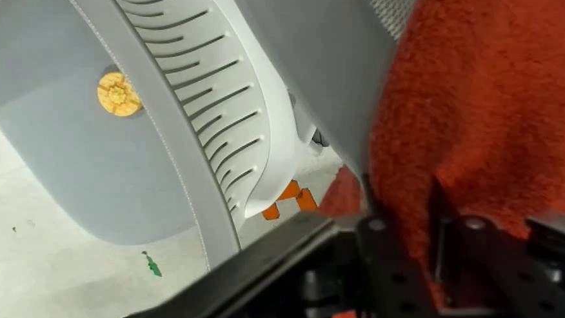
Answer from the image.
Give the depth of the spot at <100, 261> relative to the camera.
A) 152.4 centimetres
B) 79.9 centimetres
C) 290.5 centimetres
A
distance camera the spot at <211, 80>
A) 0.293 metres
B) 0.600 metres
B
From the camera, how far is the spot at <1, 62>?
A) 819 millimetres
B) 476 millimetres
A
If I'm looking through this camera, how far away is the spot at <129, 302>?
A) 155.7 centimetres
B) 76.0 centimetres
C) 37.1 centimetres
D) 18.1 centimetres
A
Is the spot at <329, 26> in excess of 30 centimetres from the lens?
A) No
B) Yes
A
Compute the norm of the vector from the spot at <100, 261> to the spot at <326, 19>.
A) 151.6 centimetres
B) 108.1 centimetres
A
